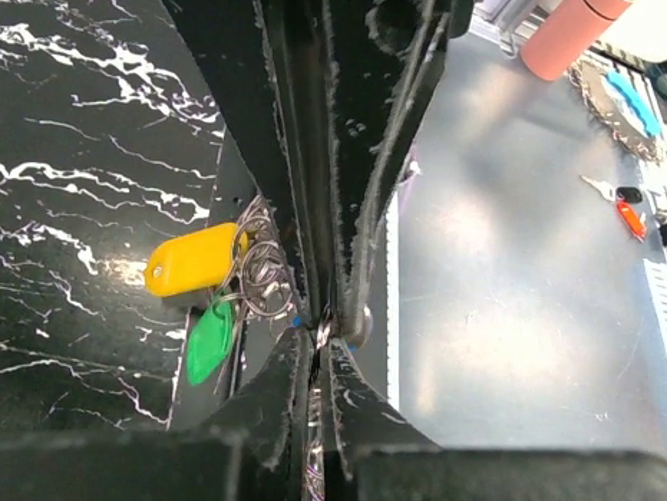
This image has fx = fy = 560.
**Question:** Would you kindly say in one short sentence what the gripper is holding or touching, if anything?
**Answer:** The gripper's jaws appear to be closed on a shiny metal ring or piece of metal.

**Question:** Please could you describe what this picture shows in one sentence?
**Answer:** A black gripper reaches down beside a bunch of metal rings with coloured tags, between a black marble-patterned surface with white veins and a smooth grey surface with a few items at its far side.

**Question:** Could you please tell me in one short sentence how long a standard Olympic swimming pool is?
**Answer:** A standard Olympic swimming pool is 50 metres long.

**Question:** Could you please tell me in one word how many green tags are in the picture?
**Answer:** One

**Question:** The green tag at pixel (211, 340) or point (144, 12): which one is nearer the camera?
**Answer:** The green tag at pixel (211, 340)

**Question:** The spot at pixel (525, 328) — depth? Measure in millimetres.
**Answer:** ~533 mm

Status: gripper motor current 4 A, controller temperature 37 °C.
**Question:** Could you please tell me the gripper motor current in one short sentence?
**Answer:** The gripper motor current is 4 A.

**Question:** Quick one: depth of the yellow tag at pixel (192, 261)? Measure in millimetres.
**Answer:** ~389 mm

